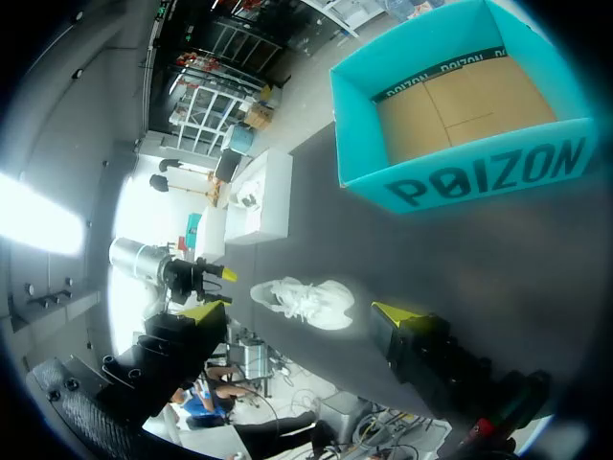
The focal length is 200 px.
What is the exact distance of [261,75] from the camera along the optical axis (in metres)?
2.758

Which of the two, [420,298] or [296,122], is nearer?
[420,298]

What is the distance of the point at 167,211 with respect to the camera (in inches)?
149.66

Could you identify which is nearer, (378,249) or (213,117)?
(378,249)

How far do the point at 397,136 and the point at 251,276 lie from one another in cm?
72.4

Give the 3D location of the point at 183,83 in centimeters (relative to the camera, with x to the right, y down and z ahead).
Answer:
(-179.1, -226.1, 209.6)

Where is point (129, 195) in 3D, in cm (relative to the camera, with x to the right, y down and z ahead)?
(-387.1, -80.0, 333.7)

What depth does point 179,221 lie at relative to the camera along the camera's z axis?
3.922 m

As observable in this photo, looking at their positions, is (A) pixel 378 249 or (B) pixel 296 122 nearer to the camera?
(A) pixel 378 249

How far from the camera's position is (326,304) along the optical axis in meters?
0.362

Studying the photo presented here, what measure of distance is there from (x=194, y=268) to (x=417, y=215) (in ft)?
1.619

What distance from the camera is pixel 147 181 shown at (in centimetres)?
363.2

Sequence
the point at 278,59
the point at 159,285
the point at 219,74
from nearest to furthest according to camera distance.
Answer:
the point at 159,285 < the point at 219,74 < the point at 278,59

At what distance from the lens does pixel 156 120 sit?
3621 mm

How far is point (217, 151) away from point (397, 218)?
5106mm

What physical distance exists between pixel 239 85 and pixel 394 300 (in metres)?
3.553

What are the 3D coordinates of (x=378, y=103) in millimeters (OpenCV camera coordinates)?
(187, -303, 386)

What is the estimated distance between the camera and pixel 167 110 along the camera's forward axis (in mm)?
3626

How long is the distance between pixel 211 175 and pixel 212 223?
12.185 ft

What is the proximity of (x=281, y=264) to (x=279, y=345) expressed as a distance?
273 mm

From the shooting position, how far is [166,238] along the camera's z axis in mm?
3699

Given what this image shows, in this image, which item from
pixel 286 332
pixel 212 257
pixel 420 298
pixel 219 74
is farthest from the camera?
pixel 219 74

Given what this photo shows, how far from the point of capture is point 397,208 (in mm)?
311
